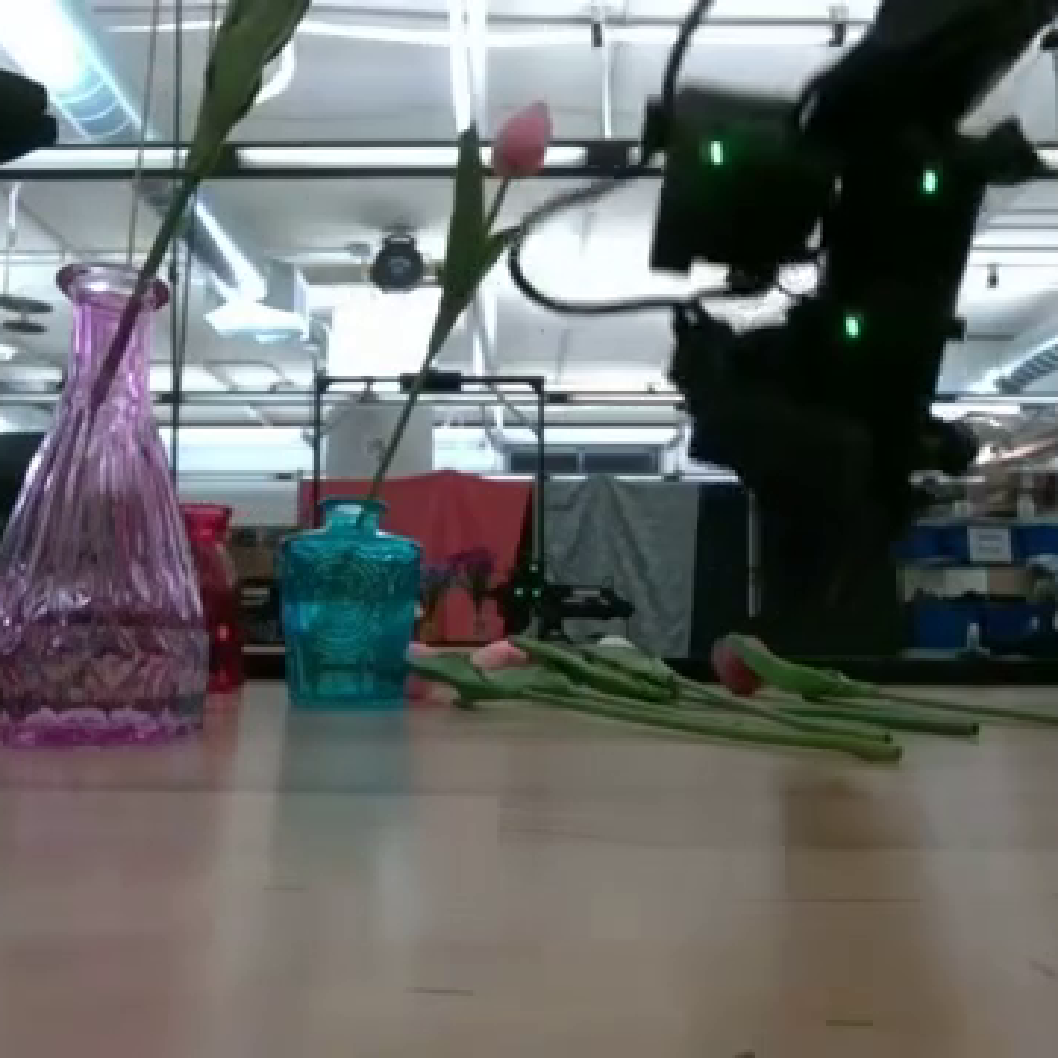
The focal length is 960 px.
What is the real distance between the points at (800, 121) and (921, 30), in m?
0.05
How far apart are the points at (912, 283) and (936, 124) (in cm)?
7.8
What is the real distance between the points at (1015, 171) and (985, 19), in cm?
5.9
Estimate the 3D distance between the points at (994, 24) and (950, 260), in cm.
8.9
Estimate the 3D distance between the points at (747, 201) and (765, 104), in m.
0.05
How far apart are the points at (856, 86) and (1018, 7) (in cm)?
7.6
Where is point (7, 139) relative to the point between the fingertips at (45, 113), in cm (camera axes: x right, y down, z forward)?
-2.1, 0.8, 0.8
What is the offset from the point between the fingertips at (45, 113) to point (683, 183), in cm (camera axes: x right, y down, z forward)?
27.5, 4.5, -3.8
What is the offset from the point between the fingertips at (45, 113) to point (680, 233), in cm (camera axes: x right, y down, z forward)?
27.7, 6.1, -2.4
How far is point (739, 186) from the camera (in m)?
0.38
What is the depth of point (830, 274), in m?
0.40
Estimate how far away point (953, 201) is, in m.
0.38
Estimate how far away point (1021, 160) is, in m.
0.38
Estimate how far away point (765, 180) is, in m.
0.38
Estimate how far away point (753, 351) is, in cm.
42.3
